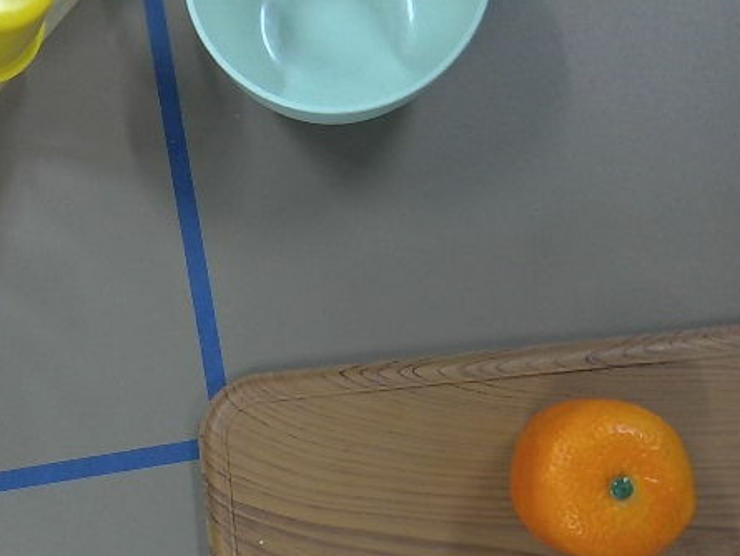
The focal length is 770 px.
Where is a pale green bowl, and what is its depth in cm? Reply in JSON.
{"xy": [320, 55], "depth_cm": 38.1}
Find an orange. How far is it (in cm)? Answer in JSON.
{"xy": [601, 468], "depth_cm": 31.4}
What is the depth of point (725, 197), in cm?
37.5
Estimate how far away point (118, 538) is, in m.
0.383
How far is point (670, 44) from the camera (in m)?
0.381
